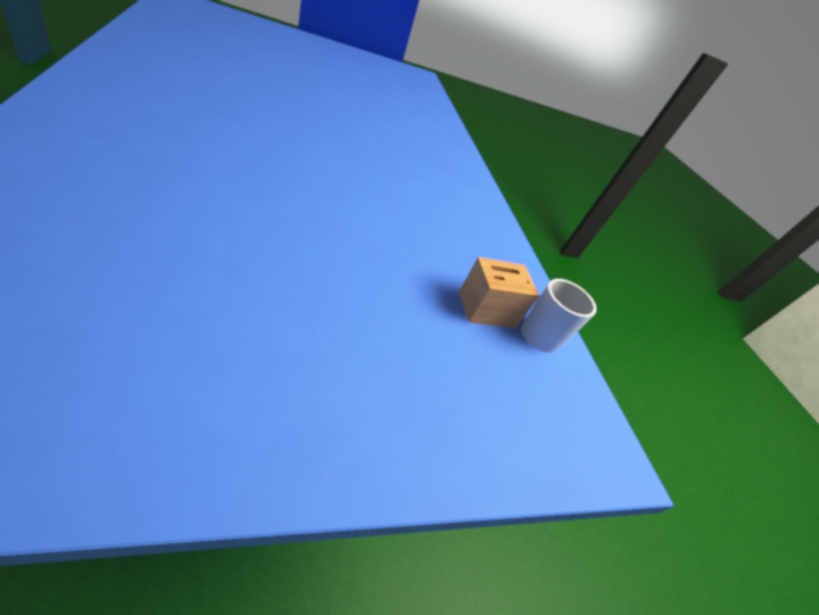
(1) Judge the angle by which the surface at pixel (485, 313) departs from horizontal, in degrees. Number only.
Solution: 90
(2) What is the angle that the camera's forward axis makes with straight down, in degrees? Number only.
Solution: 48
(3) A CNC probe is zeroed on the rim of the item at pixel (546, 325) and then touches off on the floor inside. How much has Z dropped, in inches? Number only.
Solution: 3.4
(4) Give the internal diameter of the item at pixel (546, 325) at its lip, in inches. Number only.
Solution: 2.7
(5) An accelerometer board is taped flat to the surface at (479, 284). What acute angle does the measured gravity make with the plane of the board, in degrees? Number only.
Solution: 0
